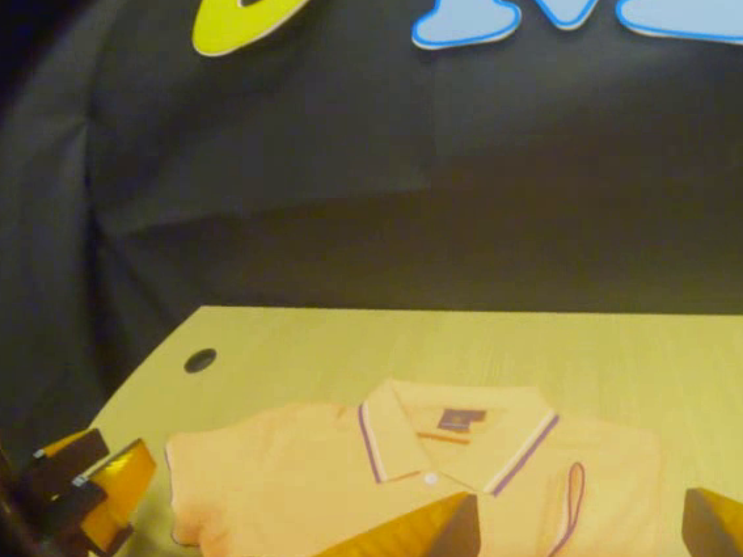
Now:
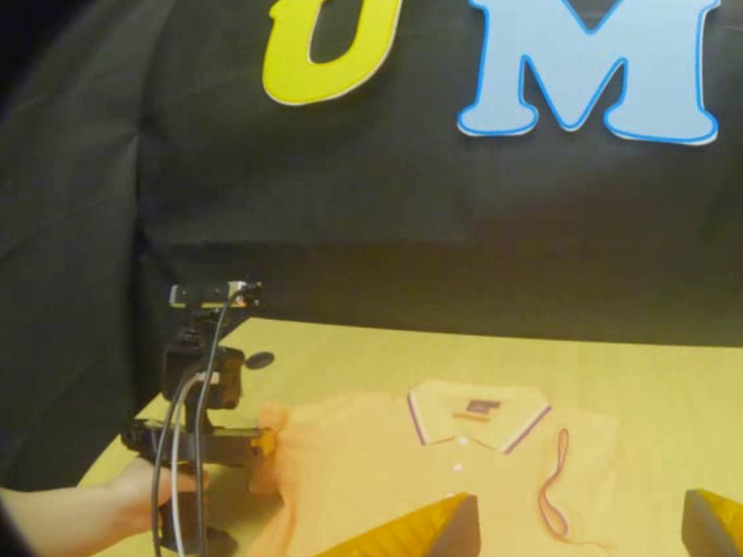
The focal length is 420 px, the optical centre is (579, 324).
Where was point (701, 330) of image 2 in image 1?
out of view
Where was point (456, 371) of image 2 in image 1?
[435, 362]
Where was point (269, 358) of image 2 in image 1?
[211, 356]
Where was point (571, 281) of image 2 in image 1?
[581, 234]
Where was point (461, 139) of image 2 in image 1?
[418, 56]
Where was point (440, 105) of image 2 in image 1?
[390, 22]
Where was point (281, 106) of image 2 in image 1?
[209, 60]
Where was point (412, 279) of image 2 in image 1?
[370, 245]
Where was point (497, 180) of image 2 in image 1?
[468, 102]
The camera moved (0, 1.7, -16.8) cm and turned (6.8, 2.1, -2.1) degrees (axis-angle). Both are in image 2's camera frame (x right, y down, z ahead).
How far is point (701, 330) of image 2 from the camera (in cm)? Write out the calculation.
Same point in image 1: out of view, so can't triangulate
Depth by eye ≈ 67.6 cm
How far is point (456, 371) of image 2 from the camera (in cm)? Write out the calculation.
Same point in image 1: (435, 362)
Lens distortion: too large to triangulate
Depth by eye ≈ 57.4 cm
